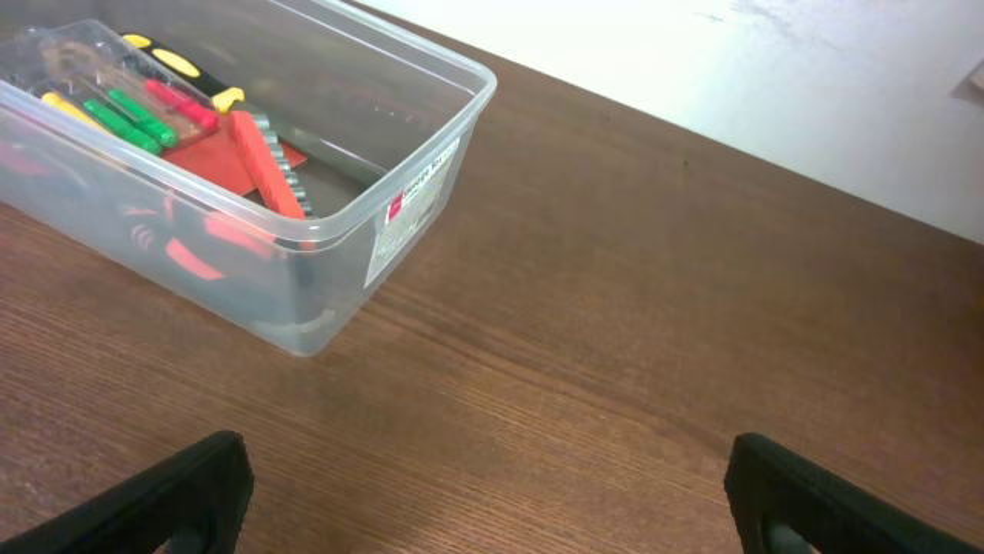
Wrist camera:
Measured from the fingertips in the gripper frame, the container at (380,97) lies 74 millimetres to the left, 41 millimetres up and 281 millimetres forward.
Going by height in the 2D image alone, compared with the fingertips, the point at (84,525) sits lower.
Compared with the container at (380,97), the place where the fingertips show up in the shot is lower.
